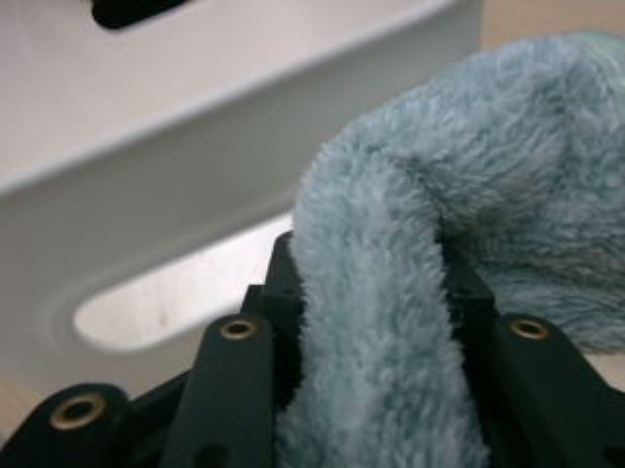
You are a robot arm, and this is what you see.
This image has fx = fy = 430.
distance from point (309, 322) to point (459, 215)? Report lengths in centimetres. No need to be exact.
3 cm

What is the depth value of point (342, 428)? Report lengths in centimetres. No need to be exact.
6 cm

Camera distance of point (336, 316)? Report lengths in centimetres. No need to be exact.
7 cm

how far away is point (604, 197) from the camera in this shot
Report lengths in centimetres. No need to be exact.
8 cm

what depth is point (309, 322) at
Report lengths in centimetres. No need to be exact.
7 cm

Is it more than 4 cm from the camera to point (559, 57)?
Yep

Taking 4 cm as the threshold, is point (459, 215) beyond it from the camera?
Yep

